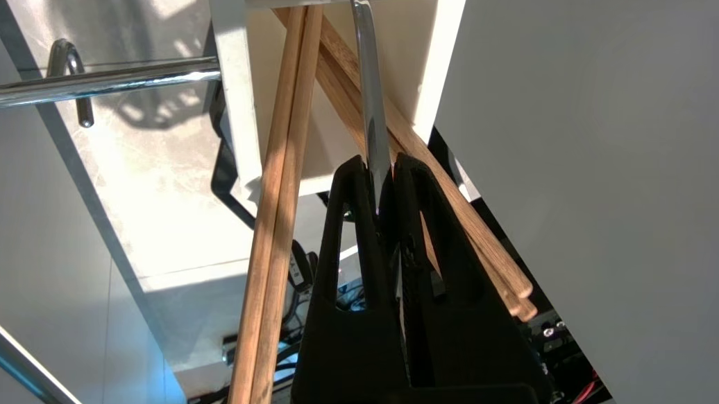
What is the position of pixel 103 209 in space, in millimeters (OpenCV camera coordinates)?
(-540, 16, 919)

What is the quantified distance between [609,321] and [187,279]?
117.8 cm

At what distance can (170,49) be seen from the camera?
72.6cm

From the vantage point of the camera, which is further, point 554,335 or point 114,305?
point 114,305

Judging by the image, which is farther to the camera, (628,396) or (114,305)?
(114,305)

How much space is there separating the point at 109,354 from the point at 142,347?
28.5 cm

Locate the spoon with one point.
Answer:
(365,56)

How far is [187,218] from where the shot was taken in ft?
3.359

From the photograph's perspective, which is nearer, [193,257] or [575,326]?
[575,326]

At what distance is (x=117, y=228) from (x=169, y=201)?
0.441 feet

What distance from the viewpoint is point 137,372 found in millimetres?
982

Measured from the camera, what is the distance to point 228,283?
4.162 ft

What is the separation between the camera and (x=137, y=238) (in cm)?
102.0

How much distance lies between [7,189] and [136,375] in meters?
0.608

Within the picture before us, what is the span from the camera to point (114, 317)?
0.865 m

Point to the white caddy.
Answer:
[232, 75]

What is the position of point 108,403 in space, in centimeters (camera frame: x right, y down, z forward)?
(-42.7, 34.3, 74.4)

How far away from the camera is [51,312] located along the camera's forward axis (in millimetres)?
578

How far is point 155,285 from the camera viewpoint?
1.166 metres
